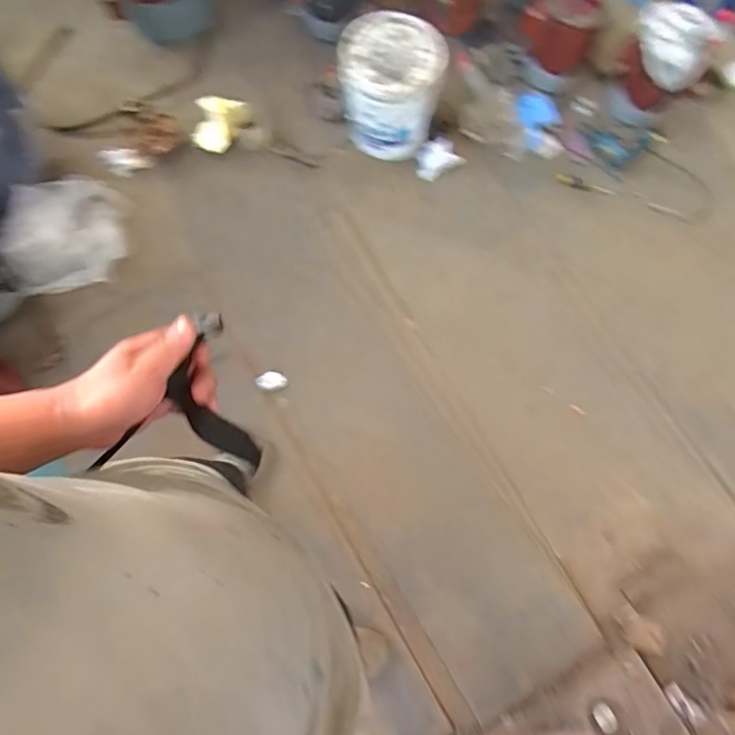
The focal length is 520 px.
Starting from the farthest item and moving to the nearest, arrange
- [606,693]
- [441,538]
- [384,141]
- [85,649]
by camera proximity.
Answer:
[384,141] → [441,538] → [606,693] → [85,649]

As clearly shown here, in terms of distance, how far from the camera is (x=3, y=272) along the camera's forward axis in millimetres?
1526

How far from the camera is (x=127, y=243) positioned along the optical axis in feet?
5.411

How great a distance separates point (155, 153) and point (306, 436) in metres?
1.130

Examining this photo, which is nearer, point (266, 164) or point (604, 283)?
point (604, 283)

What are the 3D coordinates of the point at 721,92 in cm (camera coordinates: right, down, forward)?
(130.1, -101.0, 194.8)

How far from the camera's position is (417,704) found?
4.322 feet

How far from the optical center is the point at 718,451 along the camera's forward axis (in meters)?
1.542

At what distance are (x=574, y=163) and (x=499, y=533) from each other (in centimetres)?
122.1

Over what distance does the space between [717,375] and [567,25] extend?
1.196 metres

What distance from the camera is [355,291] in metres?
1.677

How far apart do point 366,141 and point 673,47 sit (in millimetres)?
936

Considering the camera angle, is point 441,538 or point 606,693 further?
point 441,538

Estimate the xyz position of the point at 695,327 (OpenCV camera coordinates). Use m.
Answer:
(0.978, -0.119, 1.579)

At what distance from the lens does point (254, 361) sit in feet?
5.137

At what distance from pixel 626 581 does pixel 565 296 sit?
822 mm

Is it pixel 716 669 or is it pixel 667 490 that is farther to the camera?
pixel 667 490

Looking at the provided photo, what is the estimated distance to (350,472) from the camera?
157.6cm

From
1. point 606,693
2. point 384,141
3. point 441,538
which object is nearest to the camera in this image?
point 606,693

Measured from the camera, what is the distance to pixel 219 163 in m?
1.796

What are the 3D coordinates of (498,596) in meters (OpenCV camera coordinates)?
(0.359, 0.630, 1.442)

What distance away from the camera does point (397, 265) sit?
67.38 inches

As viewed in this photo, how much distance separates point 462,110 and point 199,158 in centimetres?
92.1
